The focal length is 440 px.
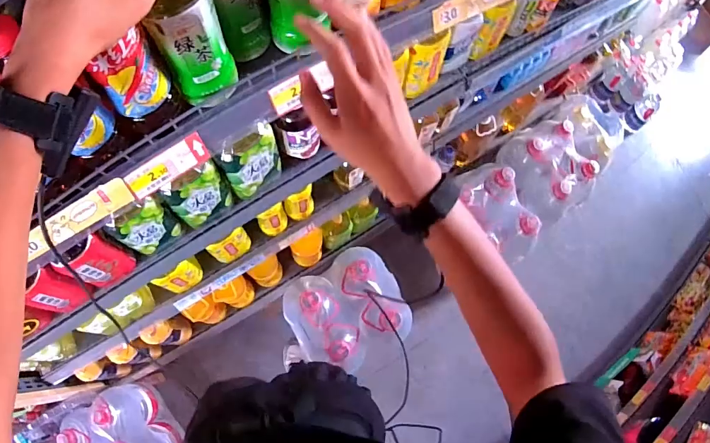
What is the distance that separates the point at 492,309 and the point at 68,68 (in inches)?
14.63

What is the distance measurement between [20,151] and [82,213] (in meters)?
0.242

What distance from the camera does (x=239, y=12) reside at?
385mm

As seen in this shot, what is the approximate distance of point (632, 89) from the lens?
5.783 ft

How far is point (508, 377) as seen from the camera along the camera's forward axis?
37.2 centimetres

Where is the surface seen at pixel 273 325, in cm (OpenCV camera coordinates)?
(-26.3, 34.3, 138.1)

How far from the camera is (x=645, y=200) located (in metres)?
1.732

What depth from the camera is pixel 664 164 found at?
1.929 meters

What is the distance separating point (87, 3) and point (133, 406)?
1.290 m

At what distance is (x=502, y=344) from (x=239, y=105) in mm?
358

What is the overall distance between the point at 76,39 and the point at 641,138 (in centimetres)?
245.0

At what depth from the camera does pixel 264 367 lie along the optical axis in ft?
4.933

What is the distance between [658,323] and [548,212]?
0.714 meters

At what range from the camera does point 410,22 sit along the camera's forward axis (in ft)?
1.625

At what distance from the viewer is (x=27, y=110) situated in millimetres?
190

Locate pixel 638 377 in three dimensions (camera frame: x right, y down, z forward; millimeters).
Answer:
(1066, 551, 1265)

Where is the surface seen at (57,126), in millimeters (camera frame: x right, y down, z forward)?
(-174, -58, 209)

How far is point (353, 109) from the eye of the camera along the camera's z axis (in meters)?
0.332
